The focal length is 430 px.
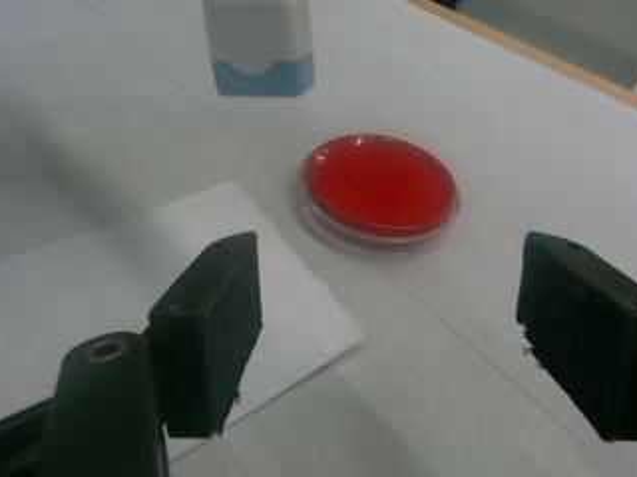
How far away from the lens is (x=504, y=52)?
381 millimetres

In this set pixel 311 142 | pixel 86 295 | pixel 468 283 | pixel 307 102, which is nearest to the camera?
pixel 86 295

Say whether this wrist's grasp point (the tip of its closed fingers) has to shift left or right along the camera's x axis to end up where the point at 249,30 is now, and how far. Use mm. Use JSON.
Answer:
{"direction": "left", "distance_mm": 34}

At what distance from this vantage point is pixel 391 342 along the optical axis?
0.16 metres

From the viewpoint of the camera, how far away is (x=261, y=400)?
0.469 feet

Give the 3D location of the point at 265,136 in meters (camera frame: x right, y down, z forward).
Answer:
(-0.030, -0.059, 0.253)

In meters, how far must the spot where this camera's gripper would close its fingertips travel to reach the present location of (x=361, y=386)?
0.06

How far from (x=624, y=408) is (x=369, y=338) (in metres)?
0.11

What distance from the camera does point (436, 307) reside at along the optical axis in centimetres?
17.6

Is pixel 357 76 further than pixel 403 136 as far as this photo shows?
Yes

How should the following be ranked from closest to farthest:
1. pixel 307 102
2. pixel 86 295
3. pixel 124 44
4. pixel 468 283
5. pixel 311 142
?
pixel 86 295 → pixel 468 283 → pixel 311 142 → pixel 307 102 → pixel 124 44

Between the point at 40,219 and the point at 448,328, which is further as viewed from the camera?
the point at 40,219

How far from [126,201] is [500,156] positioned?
212 mm

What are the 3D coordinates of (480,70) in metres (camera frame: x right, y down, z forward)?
(0.135, -0.140, 0.349)

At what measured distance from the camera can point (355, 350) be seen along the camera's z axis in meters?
0.16

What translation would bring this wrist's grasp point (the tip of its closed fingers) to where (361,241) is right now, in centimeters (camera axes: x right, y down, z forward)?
(0.2, -0.5, 7.9)

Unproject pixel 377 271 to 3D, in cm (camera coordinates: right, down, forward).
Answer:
(2.6, 1.4, 18.7)

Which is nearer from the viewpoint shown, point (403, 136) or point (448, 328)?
point (448, 328)

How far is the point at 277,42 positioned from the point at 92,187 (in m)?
0.14

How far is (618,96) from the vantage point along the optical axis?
15.94 inches

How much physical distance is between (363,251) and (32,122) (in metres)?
0.19

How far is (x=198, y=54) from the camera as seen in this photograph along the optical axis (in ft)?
1.04

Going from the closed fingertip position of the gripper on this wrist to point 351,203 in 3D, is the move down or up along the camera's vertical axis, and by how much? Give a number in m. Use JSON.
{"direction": "up", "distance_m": 0.022}

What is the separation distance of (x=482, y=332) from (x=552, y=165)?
147 mm

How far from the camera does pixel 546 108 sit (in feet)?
1.03

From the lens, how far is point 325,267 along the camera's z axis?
0.612 ft

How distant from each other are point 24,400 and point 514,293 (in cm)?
18.4
